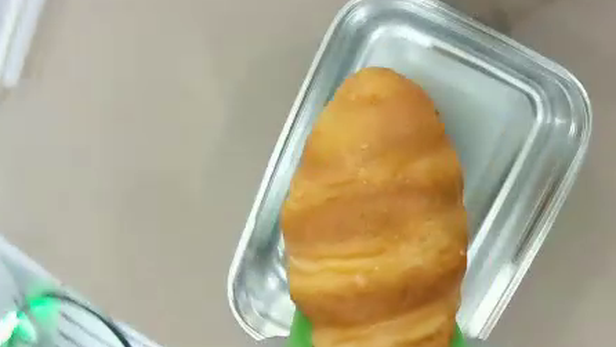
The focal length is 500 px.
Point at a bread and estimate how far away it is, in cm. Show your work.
Location: (373, 220)
Opposite edges: (289, 272), (463, 272)
Size in pixels = 463 - 289 = 174 px
Physical size ≈ 3.9 cm
Depth = focal length * physical size / size in pixels = 500 * 3.9 / 174 = 11.2 cm
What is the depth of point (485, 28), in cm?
20.8
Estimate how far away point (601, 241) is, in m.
0.28
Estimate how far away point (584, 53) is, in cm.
25.8
